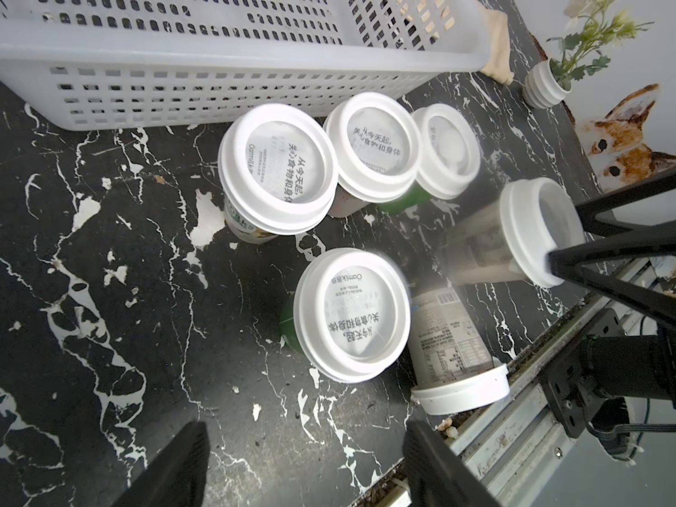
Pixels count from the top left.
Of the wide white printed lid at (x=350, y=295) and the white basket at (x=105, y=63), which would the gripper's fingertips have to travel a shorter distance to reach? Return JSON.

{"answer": "wide white printed lid"}

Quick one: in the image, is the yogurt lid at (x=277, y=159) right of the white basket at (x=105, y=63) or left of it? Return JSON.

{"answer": "right"}

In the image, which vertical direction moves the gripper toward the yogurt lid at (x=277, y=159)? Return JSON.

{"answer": "up"}

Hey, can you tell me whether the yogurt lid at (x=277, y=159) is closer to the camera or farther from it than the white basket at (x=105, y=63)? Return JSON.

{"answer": "farther"}

